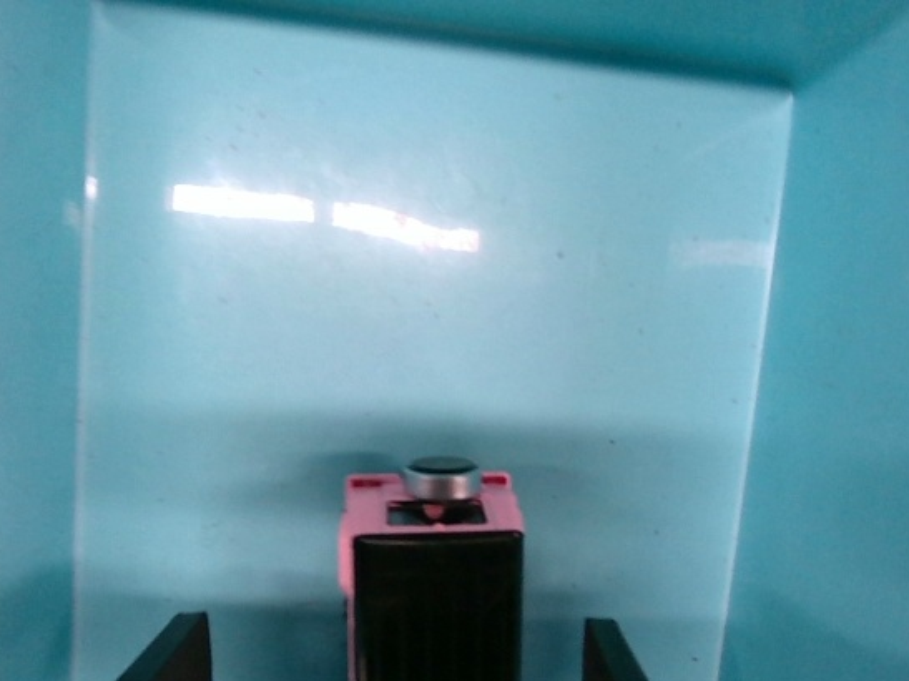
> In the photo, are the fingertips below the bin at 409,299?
yes
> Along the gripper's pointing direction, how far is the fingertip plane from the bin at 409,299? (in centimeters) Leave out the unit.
5.0
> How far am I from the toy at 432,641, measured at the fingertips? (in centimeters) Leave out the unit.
0.9
